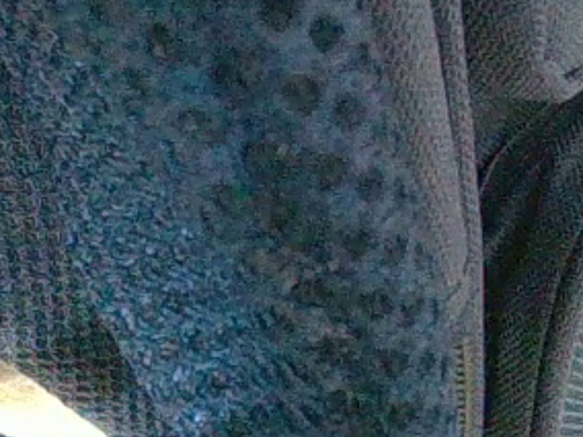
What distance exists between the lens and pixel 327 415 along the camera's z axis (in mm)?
62

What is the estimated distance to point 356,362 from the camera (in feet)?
0.196

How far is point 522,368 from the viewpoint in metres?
0.153

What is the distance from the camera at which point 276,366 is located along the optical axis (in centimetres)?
6.2
